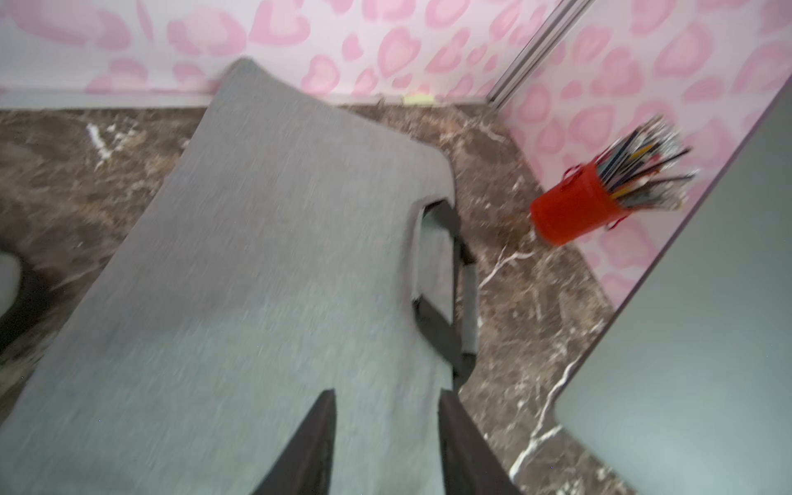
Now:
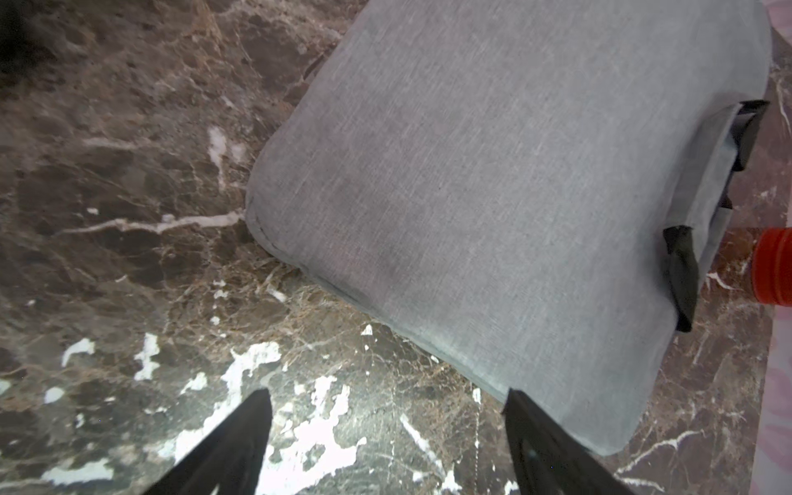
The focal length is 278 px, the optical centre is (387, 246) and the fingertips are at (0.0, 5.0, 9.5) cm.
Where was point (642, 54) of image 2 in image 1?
[339, 210]
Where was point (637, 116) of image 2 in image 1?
[352, 245]
